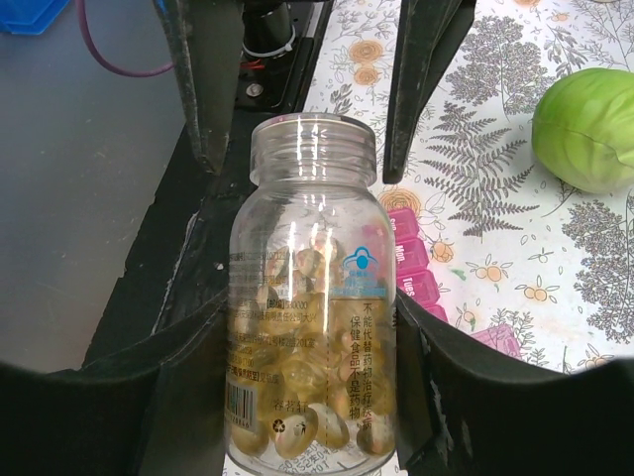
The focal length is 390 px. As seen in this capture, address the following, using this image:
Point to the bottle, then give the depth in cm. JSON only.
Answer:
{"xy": [312, 288], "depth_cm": 9.7}

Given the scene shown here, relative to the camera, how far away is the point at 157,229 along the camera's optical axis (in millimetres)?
380

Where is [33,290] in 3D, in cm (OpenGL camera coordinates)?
(-27.4, -4.6, -37.1)

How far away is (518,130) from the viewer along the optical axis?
1.220 ft

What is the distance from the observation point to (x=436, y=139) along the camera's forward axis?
0.381m

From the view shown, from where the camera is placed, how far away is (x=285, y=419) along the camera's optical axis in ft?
0.304

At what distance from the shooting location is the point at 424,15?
10.1 cm

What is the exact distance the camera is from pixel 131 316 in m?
0.341

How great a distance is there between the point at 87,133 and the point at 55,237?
14.0 cm

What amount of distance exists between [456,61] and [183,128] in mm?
312

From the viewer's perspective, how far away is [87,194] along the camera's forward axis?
0.415 m

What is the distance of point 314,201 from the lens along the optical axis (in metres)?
0.104

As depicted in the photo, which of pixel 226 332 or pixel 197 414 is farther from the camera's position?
pixel 226 332

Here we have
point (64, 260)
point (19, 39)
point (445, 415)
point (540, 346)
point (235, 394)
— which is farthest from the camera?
point (19, 39)

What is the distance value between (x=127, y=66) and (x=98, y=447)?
564 mm

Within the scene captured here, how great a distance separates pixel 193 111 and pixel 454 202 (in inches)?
10.89

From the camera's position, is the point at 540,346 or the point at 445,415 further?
the point at 540,346

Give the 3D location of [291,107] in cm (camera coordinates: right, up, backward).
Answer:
(-2.8, 14.9, -43.0)
